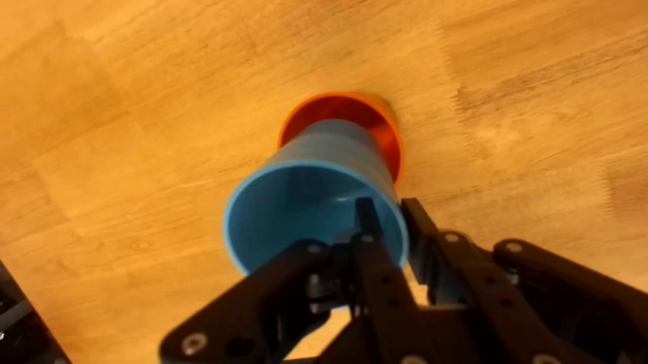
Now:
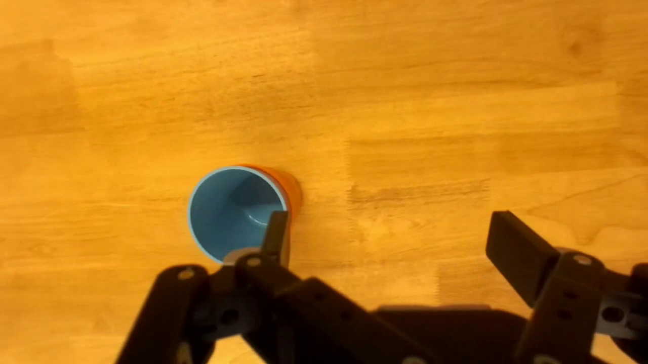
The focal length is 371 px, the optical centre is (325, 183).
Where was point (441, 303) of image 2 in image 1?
[615, 212]
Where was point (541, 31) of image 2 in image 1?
out of view
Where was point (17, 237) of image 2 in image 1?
[114, 239]
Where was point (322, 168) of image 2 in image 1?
[411, 76]
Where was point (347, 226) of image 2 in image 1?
[461, 143]
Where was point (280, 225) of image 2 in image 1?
on the gripper
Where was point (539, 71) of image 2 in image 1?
out of view
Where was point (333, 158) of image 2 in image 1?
[424, 59]
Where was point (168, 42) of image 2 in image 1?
out of view
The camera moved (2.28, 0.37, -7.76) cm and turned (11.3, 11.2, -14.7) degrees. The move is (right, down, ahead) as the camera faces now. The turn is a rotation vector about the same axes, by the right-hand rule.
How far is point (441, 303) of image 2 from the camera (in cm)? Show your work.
Match in image 1: (615, 212)
Lens distortion: small
Corrected for the turn = (615, 212) rotated by (-11.3, -11.2, 14.7) degrees = (500, 339)
Shift in x = 500 - 441 = 59 px
Pixels from centre = 500 - 325 = 175 px
Depth = (focal length × move right - pixels from centre × move ahead) / shift = (371 × 2.28 - 175 × (-7.76)) / 59 = (845.88 - (-1358)) / 59 = 2203.88 / 59 = 37.4 cm
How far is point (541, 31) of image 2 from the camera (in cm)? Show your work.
Match in image 1: out of view, so can't triangulate
Depth by eye ≈ 33.3 cm
